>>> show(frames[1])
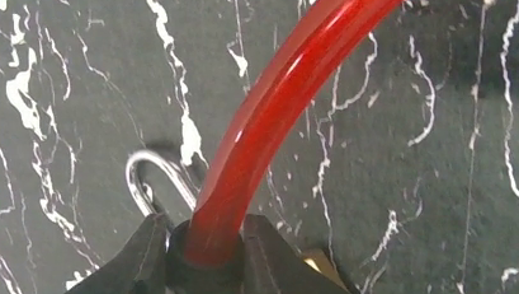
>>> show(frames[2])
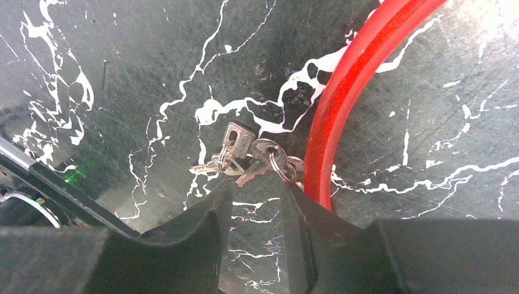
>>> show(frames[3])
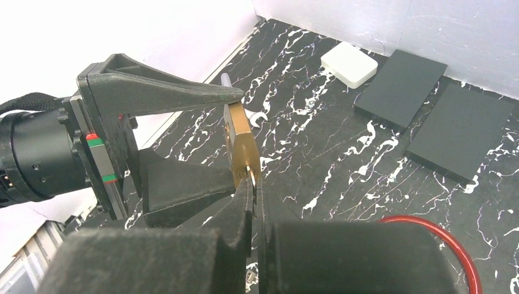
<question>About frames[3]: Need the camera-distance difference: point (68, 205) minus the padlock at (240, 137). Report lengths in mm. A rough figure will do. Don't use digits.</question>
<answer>Four hundred sixty-seven millimetres.</answer>
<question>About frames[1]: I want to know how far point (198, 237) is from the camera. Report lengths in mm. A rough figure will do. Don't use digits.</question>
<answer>One hundred thirty-one millimetres.</answer>
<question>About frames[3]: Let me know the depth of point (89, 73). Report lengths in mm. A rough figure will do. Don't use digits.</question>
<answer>One hundred thirty-two millimetres.</answer>
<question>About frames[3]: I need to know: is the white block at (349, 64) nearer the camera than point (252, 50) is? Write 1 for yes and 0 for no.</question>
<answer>1</answer>
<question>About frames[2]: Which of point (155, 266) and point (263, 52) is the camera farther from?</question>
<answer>Point (263, 52).</answer>
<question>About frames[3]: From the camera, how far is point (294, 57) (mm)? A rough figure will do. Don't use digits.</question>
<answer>Six hundred thirty-two millimetres.</answer>
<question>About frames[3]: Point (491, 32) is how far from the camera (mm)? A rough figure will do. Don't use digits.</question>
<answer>Four hundred eleven millimetres.</answer>
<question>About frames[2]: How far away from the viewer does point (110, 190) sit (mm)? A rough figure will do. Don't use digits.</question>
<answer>Two hundred thirty-five millimetres.</answer>
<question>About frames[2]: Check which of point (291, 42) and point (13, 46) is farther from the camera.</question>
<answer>Point (13, 46).</answer>
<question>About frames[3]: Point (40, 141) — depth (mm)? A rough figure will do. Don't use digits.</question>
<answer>One hundred fifty-five millimetres.</answer>
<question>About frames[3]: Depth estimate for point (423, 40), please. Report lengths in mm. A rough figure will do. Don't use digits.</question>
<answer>Four hundred ninety-one millimetres.</answer>
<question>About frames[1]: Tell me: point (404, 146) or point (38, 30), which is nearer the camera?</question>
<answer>Point (404, 146).</answer>
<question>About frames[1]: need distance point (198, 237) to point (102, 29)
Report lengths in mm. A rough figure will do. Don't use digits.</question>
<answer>One hundred sixty-six millimetres.</answer>
